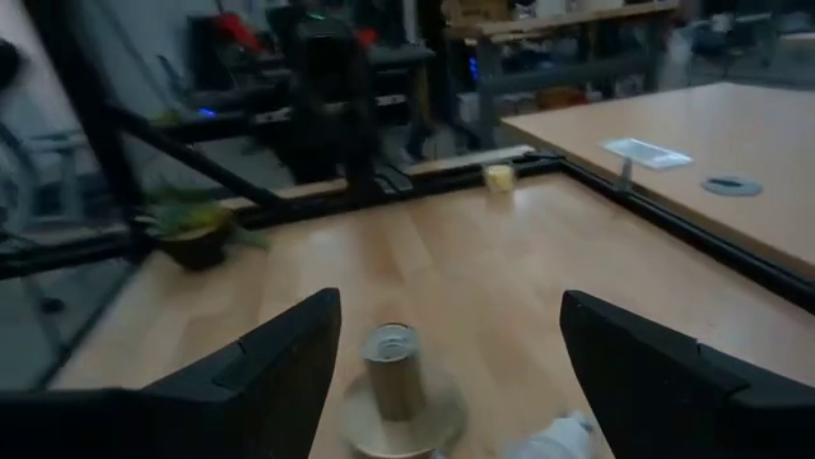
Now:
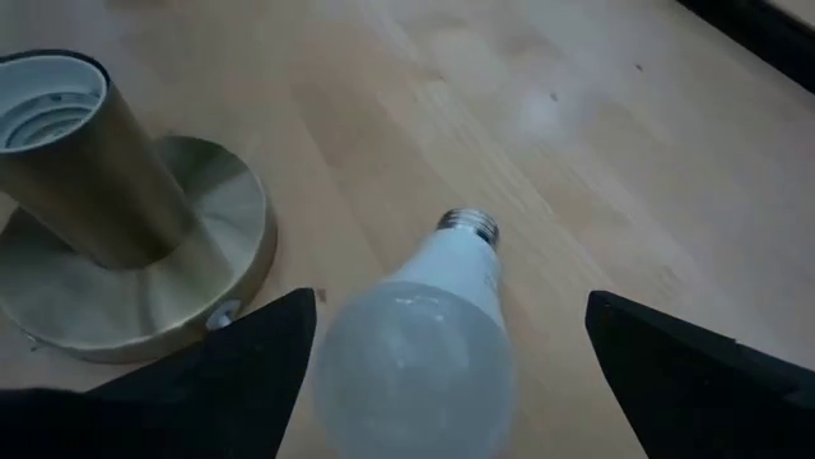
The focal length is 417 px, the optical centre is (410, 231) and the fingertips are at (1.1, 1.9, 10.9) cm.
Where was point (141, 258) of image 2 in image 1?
[402, 417]
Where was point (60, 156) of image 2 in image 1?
[395, 365]
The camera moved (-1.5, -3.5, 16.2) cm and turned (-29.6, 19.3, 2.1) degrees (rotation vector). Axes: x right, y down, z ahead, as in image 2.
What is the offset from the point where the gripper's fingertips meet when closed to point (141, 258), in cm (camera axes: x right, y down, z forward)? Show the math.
In image 1: (402, 417)
Lens distortion: small
Corrected for the turn = (402, 417) rotated by (29.6, -19.3, -2.1) degrees = (262, 195)
Parallax in x = 262 - 141 = 121 px
Pixels from centre = 262 - 410 = -148 px
Depth = (focal length * move right - pixels from centre * move ahead) / parallax = (417 * (-1.5) - (-148) * 16.2) / 121 = (-625.5 - (-2397.6)) / 121 = 1772.1 / 121 = 14.6 cm
Right of the camera = (x - centre x) * depth / focal length = (141 - 410) * 14.6 / 417 = -9.4 cm
Down from the camera = (y - centre y) * depth / focal length = (258 - 231) * 14.6 / 417 = 0.9 cm
Offset = (right, down, depth) - fingertips = (-9.4, 0.9, 14.6) - (1.1, 1.9, 10.9) = (-10.5, -1.0, 3.7) cm
Between the fingers? no
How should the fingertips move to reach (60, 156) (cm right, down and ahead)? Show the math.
In image 1: (395, 365)
Lens distortion: small
Corrected for the turn = (395, 365) rotated by (29.6, -19.3, -2.1) degrees = (248, 147)
Parallax in x = 248 - 60 = 188 px
Pixels from centre = 248 - 410 = -162 px
Depth = (focal length * move right - pixels from centre * move ahead) / parallax = (417 * (-1.5) - (-162) * 16.2) / 188 = (-625.5 - (-2624.4)) / 188 = 1998.9 / 188 = 10.6 cm
Right of the camera: about -9.1 cm
Down from the camera: about -2.0 cm
Offset = (right, down, depth) - fingertips = (-9.1, -2.0, 10.6) - (1.1, 1.9, 10.9) = (-10.2, -3.9, -0.3) cm
Between the fingers? no
